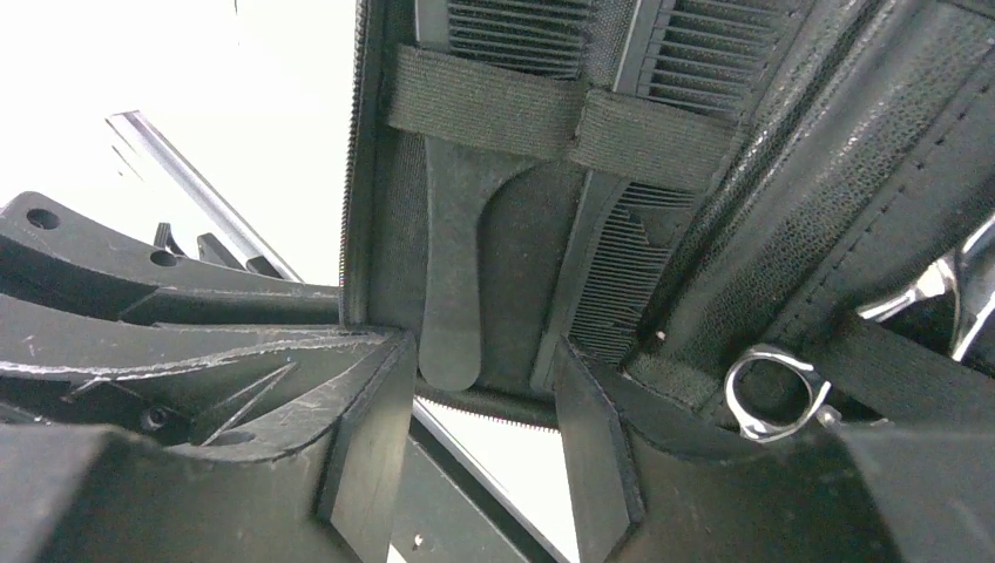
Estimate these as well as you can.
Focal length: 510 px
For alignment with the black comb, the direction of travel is left.
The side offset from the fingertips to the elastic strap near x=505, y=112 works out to 6 millimeters right.
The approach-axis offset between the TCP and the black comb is 16 millimeters.
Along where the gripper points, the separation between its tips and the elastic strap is 28 millimeters.
